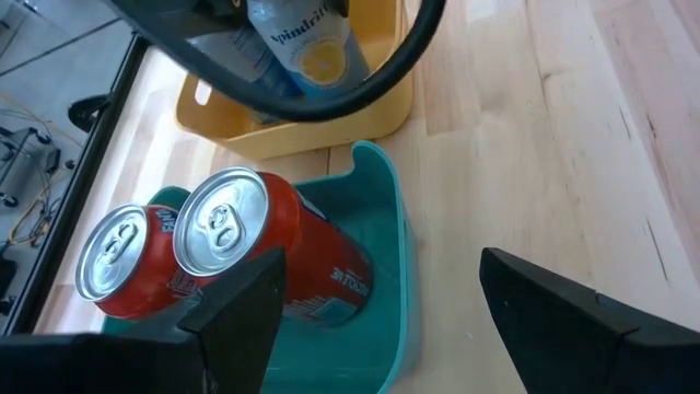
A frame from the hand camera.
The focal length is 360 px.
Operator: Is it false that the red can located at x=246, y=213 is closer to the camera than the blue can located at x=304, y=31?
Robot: no
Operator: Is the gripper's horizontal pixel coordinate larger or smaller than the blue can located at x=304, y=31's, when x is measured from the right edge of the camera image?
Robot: smaller
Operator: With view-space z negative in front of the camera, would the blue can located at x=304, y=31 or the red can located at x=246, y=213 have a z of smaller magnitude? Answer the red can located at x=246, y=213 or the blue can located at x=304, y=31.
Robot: the red can
